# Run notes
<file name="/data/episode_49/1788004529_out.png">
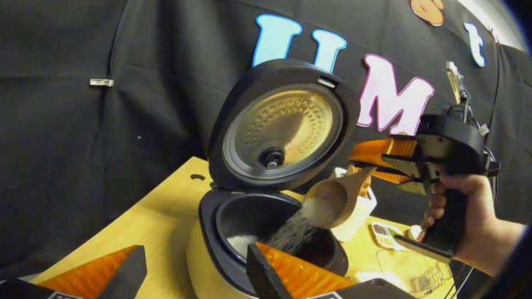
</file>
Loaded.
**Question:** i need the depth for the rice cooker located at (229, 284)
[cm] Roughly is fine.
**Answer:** 23 cm

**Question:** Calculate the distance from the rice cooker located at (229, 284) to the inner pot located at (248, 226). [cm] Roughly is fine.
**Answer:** 19 cm

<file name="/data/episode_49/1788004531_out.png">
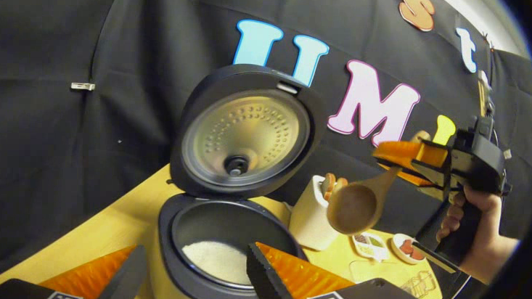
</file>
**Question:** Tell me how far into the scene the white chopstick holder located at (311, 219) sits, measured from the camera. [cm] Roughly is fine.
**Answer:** 59 cm

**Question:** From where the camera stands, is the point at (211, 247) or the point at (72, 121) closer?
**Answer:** The point at (211, 247)

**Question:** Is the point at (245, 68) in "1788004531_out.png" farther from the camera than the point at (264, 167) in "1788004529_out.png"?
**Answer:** Nope

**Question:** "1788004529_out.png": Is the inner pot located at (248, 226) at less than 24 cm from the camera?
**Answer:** Nope

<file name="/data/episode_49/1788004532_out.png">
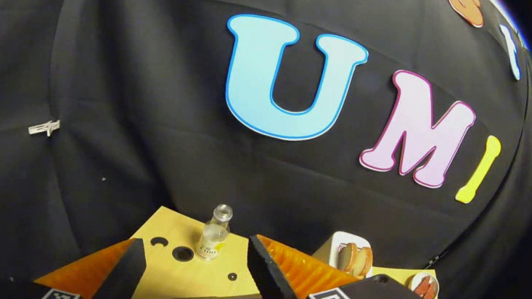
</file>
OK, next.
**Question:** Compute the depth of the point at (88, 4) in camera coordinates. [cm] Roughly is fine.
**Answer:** 38 cm

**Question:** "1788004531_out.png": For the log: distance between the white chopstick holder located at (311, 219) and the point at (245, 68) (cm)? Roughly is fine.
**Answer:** 47 cm

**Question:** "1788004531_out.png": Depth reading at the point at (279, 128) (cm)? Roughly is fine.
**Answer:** 37 cm

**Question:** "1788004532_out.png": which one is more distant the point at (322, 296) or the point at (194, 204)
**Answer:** The point at (194, 204)

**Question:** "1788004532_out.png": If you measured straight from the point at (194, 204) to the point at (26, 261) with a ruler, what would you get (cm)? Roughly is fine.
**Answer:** 74 cm

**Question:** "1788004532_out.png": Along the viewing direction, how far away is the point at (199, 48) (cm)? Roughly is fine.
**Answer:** 48 cm

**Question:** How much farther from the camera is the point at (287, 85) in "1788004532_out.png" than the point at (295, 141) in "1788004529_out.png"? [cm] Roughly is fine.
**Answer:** 11 cm

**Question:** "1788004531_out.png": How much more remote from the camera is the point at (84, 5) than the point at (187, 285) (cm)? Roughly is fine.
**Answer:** 24 cm

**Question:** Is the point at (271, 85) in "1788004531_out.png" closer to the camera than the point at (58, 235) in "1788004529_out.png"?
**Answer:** Yep

